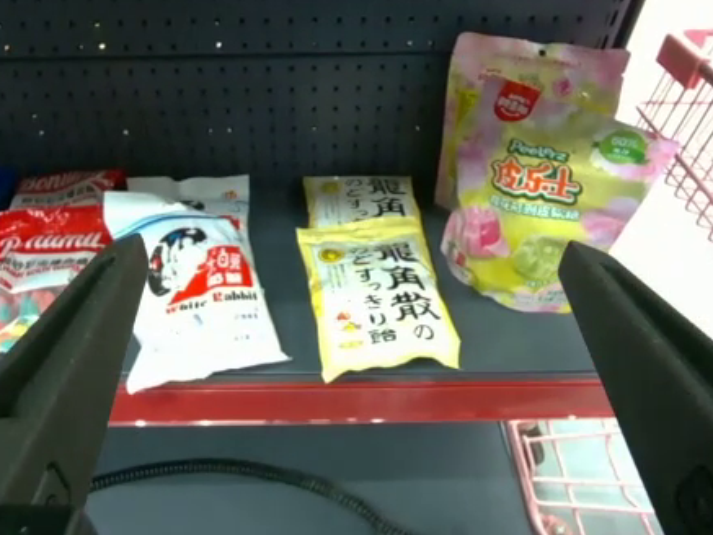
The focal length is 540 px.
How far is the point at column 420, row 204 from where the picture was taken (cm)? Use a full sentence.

The estimated depth of the point at column 420, row 204 from the camera is 62 centimetres.

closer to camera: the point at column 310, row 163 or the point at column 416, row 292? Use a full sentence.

Looking at the point at column 310, row 163 and the point at column 416, row 292, what sits nearer the lens is the point at column 416, row 292.

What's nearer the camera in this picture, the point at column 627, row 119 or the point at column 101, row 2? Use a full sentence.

Looking at the point at column 627, row 119 and the point at column 101, row 2, what sits nearer the lens is the point at column 101, row 2.

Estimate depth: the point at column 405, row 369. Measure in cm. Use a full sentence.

The point at column 405, row 369 sits 45 centimetres from the camera.

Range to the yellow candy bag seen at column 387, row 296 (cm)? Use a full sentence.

Relative to the camera, the yellow candy bag seen at column 387, row 296 sits at a depth of 49 centimetres.

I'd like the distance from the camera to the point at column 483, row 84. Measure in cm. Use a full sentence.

The estimated depth of the point at column 483, row 84 from the camera is 48 centimetres.

